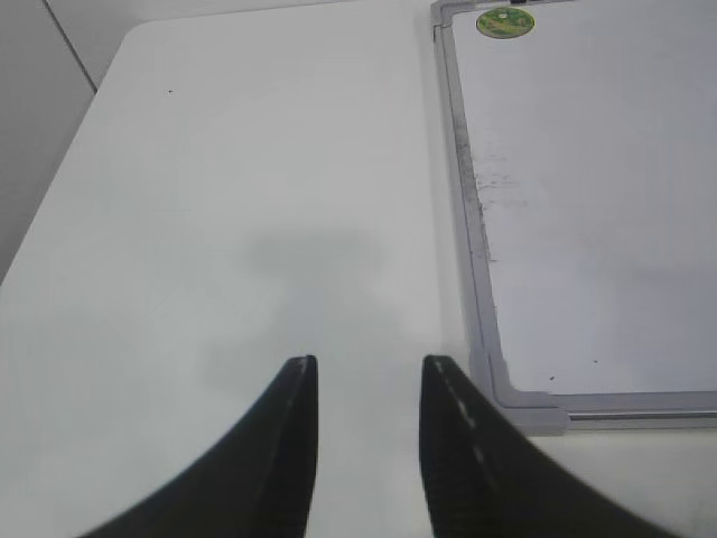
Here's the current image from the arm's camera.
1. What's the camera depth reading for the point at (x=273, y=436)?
8.4 centimetres.
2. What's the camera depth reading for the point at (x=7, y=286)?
42.0 centimetres.
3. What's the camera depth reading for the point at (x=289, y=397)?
9.6 centimetres.
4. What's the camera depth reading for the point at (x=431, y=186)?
42.9 centimetres.
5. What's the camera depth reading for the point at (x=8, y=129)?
53.6 centimetres.
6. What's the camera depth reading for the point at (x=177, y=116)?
52.5 centimetres.
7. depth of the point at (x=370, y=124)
48.4 centimetres.
